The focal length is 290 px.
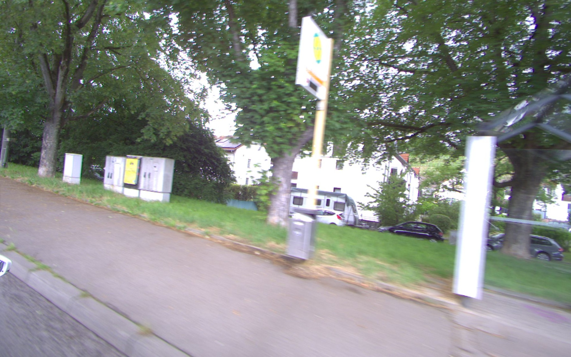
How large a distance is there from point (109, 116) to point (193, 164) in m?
5.52

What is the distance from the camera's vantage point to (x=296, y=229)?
4409 mm

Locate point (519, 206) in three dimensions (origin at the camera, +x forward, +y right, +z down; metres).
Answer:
(10.20, 8.10, 0.68)

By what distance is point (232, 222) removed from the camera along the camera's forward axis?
7.32 m

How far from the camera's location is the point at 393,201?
21.4m

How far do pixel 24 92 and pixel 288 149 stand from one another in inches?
405

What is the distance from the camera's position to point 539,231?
19.7 m

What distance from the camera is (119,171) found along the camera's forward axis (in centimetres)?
1066

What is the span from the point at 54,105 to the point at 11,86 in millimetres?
2843

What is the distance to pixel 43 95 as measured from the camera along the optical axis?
11580mm

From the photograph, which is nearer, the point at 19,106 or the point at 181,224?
the point at 181,224

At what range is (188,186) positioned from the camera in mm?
16148

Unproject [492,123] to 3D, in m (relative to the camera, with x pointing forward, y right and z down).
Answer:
(3.75, 2.62, -0.77)

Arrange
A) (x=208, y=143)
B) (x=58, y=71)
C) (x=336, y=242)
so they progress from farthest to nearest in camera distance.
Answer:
(x=208, y=143), (x=58, y=71), (x=336, y=242)

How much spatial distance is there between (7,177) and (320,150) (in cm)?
1353

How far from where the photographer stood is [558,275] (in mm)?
6748

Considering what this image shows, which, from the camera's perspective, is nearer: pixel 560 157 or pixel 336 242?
pixel 336 242

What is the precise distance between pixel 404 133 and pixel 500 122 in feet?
36.3

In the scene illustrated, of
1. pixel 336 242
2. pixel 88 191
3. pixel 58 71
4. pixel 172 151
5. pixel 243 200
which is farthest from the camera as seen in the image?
pixel 243 200

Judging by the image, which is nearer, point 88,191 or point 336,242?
point 336,242

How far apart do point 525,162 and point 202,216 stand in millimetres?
10737

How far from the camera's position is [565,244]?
780 inches

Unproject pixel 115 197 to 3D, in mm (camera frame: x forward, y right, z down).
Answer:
(8619, -5035, 326)
